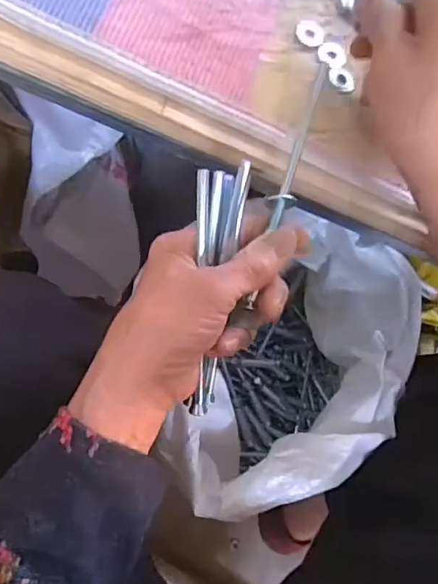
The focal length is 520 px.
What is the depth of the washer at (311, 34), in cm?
35.7
